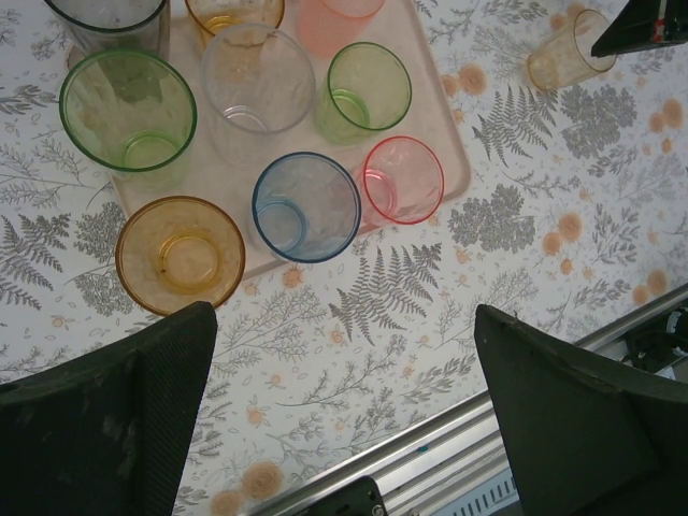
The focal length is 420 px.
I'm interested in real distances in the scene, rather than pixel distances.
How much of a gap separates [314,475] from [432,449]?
14.4cm

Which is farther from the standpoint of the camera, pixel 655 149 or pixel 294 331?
pixel 655 149

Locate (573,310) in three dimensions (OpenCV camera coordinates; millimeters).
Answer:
(317, 69, 567)

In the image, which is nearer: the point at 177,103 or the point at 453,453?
the point at 177,103

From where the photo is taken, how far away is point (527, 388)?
0.343 feet

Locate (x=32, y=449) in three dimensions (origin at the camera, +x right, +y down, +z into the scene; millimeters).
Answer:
(-47, 29, 63)

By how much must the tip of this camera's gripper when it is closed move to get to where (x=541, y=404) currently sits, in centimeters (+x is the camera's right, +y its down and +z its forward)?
(4.6, 1.5, -5.2)

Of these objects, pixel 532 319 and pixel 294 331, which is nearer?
pixel 294 331

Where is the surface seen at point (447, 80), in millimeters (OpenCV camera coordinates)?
(134, -223, 522)

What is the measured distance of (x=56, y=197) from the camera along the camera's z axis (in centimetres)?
38.5

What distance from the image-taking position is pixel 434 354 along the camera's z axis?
49.8cm

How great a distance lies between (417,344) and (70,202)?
15.28 inches

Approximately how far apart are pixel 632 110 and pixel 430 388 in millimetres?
513

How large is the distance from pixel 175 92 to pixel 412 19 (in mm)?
333

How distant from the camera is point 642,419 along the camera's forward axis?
6.4 cm

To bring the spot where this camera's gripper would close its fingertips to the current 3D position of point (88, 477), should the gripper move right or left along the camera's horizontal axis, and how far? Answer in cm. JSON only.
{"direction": "left", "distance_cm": 4.8}

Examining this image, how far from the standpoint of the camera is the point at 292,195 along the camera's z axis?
42.5 centimetres

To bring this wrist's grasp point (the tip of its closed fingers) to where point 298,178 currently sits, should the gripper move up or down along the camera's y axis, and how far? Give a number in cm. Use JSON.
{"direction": "up", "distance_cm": 8.9}

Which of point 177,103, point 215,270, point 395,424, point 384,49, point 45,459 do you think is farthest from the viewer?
point 395,424

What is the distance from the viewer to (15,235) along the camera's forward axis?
0.37m

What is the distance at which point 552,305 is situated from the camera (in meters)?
0.56

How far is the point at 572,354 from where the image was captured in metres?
0.10

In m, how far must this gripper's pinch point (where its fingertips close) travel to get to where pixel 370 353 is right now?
0.34

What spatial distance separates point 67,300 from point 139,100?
0.19 m

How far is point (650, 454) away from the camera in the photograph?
6.3 centimetres

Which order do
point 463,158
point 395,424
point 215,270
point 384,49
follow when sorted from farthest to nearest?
point 463,158
point 395,424
point 215,270
point 384,49

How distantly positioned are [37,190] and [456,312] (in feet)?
1.49
